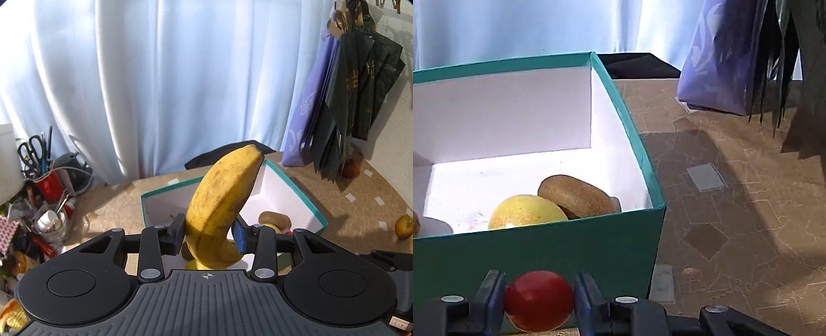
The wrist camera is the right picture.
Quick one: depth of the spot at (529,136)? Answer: 41.0 cm, roughly.
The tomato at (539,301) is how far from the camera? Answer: Around 11.6 cm.
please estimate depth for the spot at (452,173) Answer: Approximately 39.2 cm.
